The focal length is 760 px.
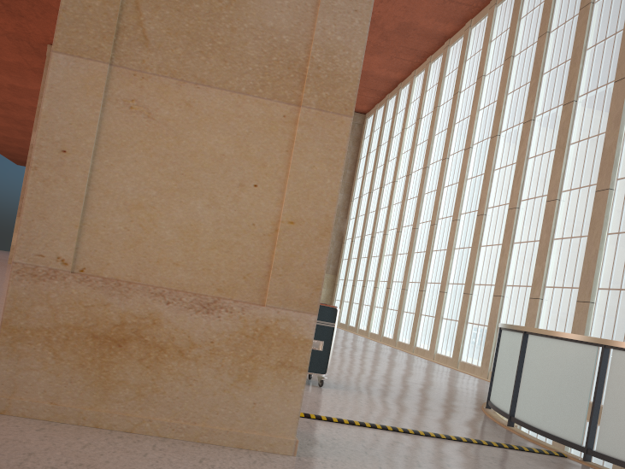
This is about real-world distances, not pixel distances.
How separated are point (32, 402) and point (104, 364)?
75 centimetres

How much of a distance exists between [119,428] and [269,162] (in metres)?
3.03

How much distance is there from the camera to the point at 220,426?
749 cm

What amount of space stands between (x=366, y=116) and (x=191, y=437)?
5726cm

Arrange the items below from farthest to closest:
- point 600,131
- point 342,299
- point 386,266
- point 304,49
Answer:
point 342,299
point 386,266
point 600,131
point 304,49

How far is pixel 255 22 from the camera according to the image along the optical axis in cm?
779

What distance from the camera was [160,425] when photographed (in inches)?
290

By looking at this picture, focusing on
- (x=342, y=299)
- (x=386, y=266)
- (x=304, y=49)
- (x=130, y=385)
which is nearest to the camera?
(x=130, y=385)

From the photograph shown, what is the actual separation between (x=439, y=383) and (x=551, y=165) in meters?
11.7

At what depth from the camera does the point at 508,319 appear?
28559 mm

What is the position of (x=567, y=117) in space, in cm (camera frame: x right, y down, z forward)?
(895, -410, 2688)

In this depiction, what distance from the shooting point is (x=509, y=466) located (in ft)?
30.1

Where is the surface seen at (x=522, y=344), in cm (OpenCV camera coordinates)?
(363, 190, 1295)

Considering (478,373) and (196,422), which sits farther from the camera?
(478,373)

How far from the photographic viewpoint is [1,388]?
23.5ft

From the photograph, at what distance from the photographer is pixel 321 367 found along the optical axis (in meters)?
13.9

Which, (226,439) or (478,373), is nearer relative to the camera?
(226,439)

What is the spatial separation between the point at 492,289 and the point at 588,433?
2039cm

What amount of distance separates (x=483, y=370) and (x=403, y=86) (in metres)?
27.6

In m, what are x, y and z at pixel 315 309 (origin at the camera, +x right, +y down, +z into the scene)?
(0.03, 0.77, 7.70)

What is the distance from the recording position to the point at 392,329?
143 feet

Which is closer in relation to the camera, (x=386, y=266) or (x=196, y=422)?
(x=196, y=422)

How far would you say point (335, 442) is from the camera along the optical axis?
8.73m
